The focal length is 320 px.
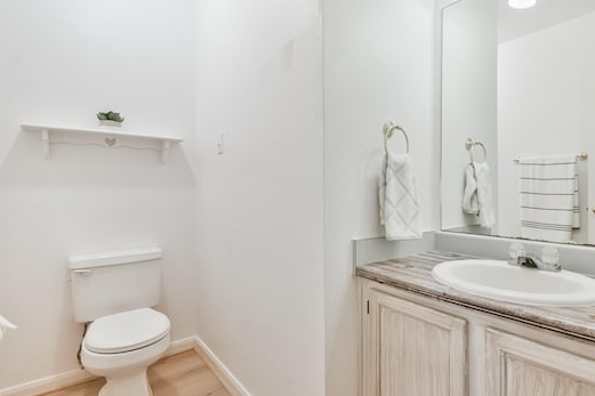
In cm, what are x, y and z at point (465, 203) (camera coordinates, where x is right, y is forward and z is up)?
(81, 146, -3)

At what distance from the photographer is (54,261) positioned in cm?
195

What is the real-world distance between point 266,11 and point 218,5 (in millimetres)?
681

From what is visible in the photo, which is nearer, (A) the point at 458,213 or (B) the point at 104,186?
(A) the point at 458,213

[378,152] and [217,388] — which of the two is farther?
[217,388]

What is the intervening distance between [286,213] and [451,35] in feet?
3.76

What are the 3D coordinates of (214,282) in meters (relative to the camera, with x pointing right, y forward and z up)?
(-0.52, 2.11, -0.54)

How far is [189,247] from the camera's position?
7.79 ft

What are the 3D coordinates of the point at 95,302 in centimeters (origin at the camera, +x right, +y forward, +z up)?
(-112, 190, -59)

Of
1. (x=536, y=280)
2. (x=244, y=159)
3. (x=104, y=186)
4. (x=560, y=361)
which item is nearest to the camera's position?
(x=560, y=361)

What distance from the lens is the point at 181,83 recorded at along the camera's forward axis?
2.32 meters

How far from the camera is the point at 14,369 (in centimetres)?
189

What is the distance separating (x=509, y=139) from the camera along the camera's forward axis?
128 cm

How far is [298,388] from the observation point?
132 centimetres

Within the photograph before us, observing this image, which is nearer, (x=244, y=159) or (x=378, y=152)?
(x=378, y=152)

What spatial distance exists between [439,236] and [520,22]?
0.97 meters

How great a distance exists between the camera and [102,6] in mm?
2042

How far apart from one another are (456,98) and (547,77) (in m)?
0.38

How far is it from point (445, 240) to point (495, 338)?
69cm

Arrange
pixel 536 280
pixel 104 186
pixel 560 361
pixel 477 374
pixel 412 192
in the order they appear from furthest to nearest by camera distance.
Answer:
1. pixel 104 186
2. pixel 412 192
3. pixel 536 280
4. pixel 477 374
5. pixel 560 361

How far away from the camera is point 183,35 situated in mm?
2319

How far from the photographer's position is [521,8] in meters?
1.21

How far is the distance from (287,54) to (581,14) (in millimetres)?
1095
